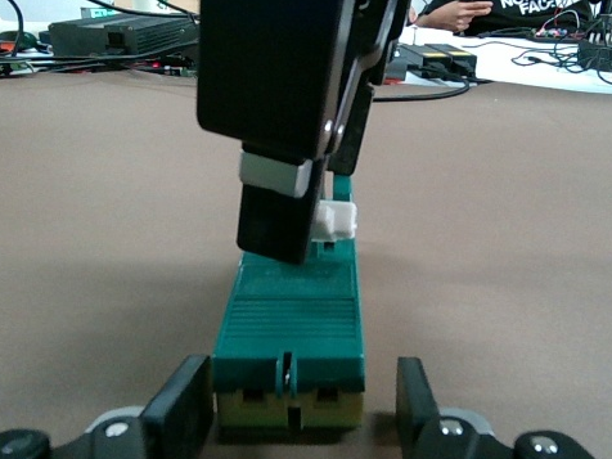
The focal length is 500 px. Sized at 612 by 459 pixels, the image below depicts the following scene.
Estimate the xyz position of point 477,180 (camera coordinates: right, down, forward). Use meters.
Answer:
(0.119, -0.034, 0.335)

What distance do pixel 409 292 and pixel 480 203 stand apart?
4.39 inches

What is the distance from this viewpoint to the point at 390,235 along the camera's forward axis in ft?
0.870

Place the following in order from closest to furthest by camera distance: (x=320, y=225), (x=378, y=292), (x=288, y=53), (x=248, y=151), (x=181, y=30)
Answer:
(x=288, y=53)
(x=248, y=151)
(x=320, y=225)
(x=378, y=292)
(x=181, y=30)

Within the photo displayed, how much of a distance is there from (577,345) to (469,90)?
47.7cm

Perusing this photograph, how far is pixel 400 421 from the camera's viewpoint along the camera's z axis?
146 mm

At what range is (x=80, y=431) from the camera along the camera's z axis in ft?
0.512

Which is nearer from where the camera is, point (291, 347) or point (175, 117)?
point (291, 347)

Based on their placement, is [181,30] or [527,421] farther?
[181,30]

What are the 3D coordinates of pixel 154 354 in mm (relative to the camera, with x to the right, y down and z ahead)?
(-54, 45, 186)

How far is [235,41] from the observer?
116 millimetres

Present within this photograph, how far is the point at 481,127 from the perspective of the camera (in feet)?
1.477

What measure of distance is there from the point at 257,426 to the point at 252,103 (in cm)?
9.4

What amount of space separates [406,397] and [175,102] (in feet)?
1.493

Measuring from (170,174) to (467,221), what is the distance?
0.197 meters

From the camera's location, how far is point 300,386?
142 millimetres

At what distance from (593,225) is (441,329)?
0.143 metres

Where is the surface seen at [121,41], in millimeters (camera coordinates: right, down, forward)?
(-248, -254, 684)

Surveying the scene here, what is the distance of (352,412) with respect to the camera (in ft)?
0.482

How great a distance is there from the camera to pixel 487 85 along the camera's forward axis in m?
0.631

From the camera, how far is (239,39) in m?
0.115

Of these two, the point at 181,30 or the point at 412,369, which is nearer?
the point at 412,369

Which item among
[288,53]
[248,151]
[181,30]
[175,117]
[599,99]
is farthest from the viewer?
[181,30]
